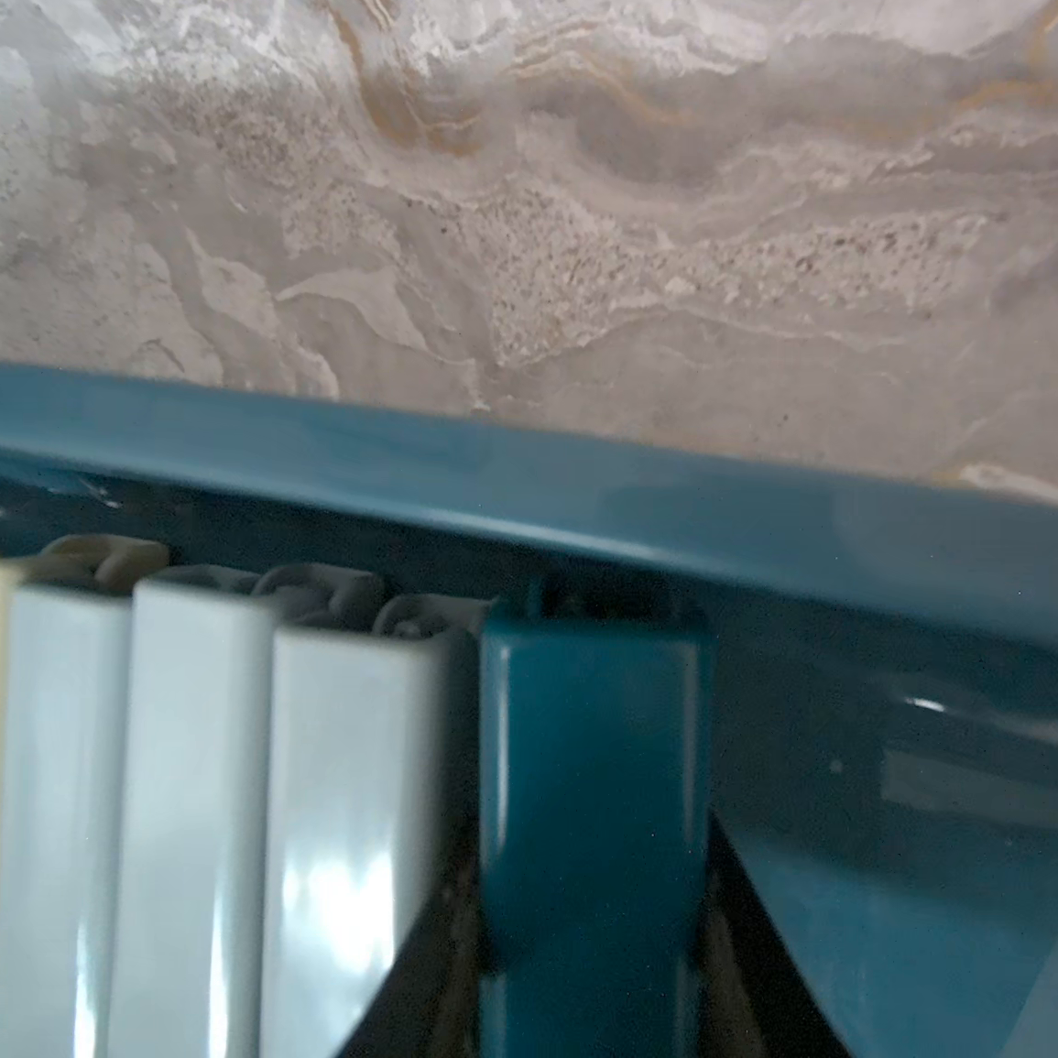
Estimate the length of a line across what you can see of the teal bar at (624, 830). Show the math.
True size ≈ 2.7 cm
Opposite edges: (479, 829), (708, 831)
Size in pixels = √((708 - 479)² + (831 - 829)²) = 229 px
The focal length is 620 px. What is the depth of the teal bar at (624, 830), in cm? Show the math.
Depth = focal length · true size / size in pixels = 620 · 2.7 / 229 = 7.3 cm
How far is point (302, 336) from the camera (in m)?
0.135
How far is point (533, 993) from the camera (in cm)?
7.0
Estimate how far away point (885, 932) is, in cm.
9.7
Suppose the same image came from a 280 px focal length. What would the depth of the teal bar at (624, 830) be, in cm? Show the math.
Depth = focal length · true size / size in pixels = 280 · 2.7 / 229 = 3.3 cm
